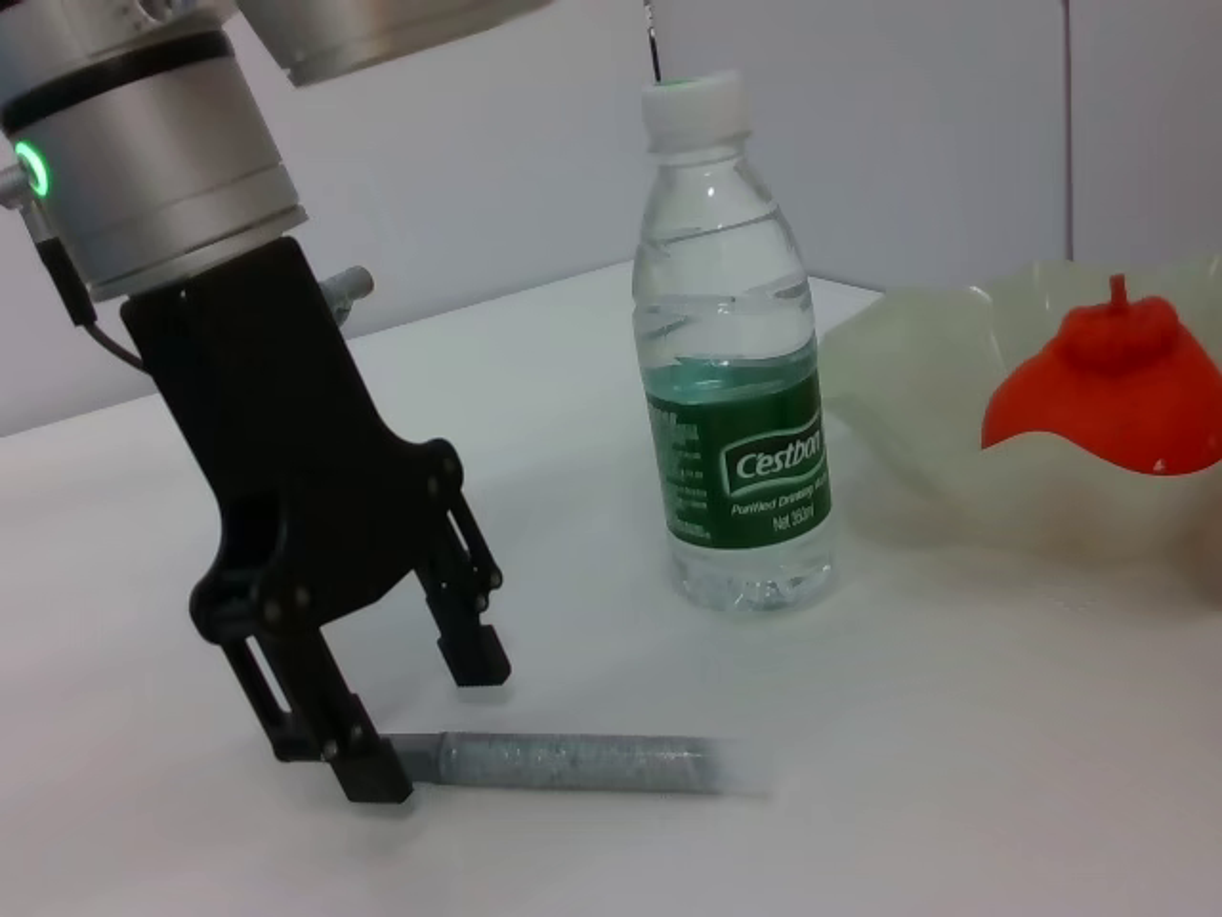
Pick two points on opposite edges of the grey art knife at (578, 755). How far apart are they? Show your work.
True size ≈ 1.6 cm
Edge pixels: (577, 789), (579, 735)
Apparent size = √((579 - 577)² + (789 - 735)²) = 54 px
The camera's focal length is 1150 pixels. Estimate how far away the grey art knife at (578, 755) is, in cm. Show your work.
Distance from the camera = focal length × true size / apparent size = 1150 × 1.6 / 54 = 34.1 cm
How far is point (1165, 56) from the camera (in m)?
0.52
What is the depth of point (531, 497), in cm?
54.4
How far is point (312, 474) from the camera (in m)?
0.29
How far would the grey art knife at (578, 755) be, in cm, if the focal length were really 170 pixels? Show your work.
Distance from the camera = focal length × true size / apparent size = 170 × 1.6 / 54 = 5.0 cm
